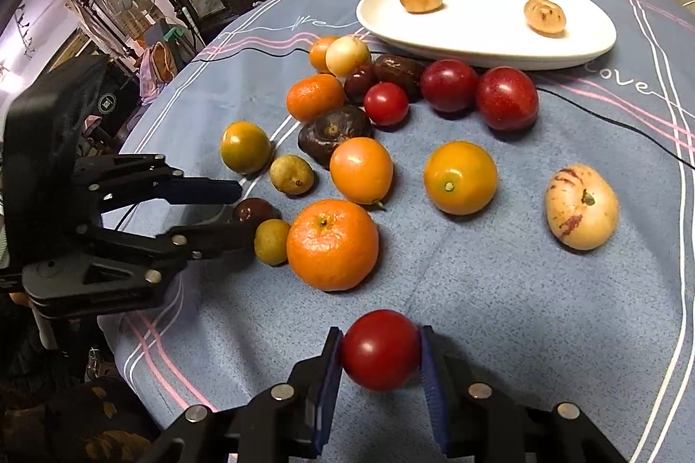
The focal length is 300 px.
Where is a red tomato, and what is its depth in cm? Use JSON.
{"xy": [381, 349], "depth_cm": 10.3}
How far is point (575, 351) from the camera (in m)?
0.112
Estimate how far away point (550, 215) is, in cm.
12.7
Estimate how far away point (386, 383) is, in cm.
10.3
